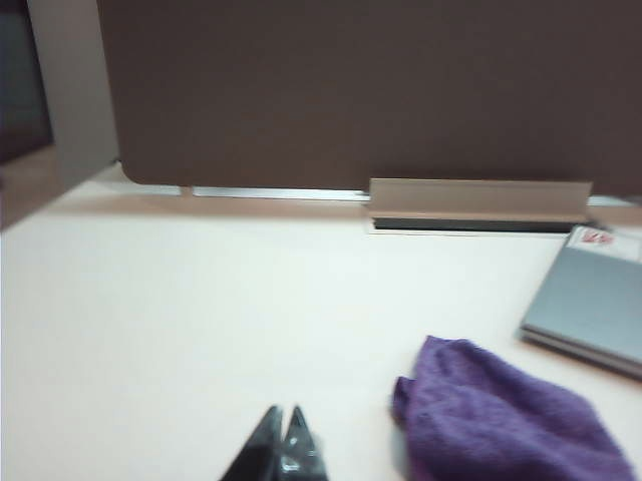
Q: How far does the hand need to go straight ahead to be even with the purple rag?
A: 5.6 inches
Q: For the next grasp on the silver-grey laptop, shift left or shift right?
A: right
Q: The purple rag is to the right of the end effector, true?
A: yes
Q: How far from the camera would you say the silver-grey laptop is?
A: 17.6 inches
